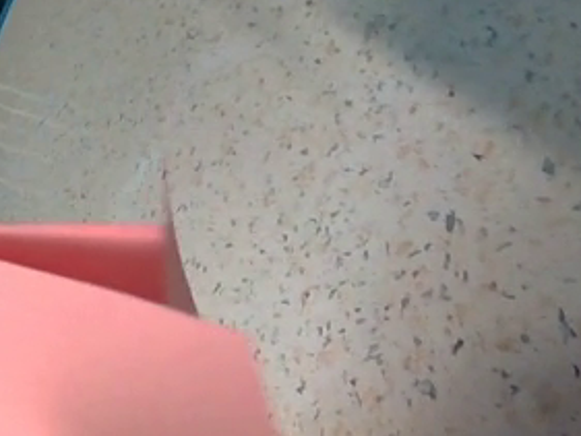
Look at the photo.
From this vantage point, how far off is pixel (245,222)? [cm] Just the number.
26.1
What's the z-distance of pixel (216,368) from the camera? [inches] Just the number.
2.5
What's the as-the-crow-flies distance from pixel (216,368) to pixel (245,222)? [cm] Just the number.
19.9
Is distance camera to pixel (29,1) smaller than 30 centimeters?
No.
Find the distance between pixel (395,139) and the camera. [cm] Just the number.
21.4
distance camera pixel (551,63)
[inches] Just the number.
7.1
